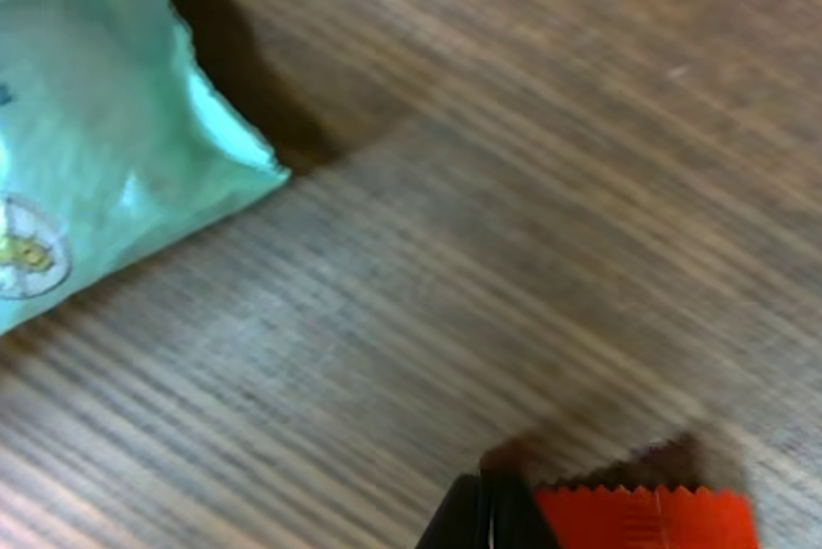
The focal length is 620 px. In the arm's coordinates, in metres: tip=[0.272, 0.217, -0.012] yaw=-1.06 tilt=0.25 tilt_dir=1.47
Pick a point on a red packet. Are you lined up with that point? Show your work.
Red packet: pixel (659, 544)
Where the gripper would land: (492, 497)
Offset right in the picture ≈ 0.025 m
Offset up in the picture ≈ 0.003 m
Picture right, in the arm's axes = (cos(yaw), sin(yaw)) = (cos(-1.06), sin(-1.06)) = (0.489, -0.872)
Picture up, in the arm's axes = (-sin(yaw), cos(yaw)) = (0.872, 0.489)
Move = offset right × picture right + offset up × picture up = 0.025 × (0.489, -0.872) + 0.003 × (0.872, 0.489) = (0.015, -0.020) m
Goal = tip + move = (0.272, 0.217) + (0.015, -0.020) = (0.287, 0.197) m
Length of the move = √(0.015² + (-0.020)²) = 0.025 m
Lined up (within 0.02 m)? 0.025 ≥ 0.02, so no
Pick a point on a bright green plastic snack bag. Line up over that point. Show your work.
Bright green plastic snack bag: pixel (73, 149)
Where the gripper would land: (492, 497)
Offset right in the picture ≈ -0.038 m
Offset up in the picture ≈ 0.056 m
Picture right, in the arm's axes = (cos(yaw), sin(yaw)) = (cos(-1.06), sin(-1.06)) = (0.489, -0.872)
Picture up, in the arm's axes = (-sin(yaw), cos(yaw)) = (0.872, 0.489)
Move = offset right × picture right + offset up × picture up = -0.038 × (0.489, -0.872) + 0.056 × (0.872, 0.489) = (0.030, 0.061) m
Goal = tip + move = (0.272, 0.217) + (0.030, 0.061) = (0.302, 0.278) m
Length of the move = √(0.030² + 0.061²) = 0.068 m
Lined up before the move (within 0.02 m)? 0.068 ≥ 0.02, so no
